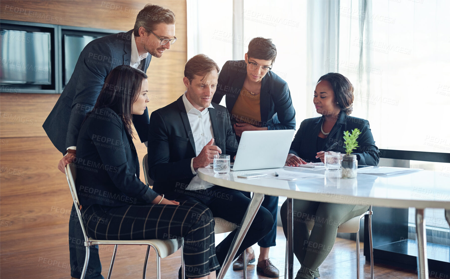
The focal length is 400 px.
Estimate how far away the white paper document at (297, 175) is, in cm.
169.0
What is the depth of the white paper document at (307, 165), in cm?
203.1
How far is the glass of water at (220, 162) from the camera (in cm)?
173.5
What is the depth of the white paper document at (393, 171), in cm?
183.8
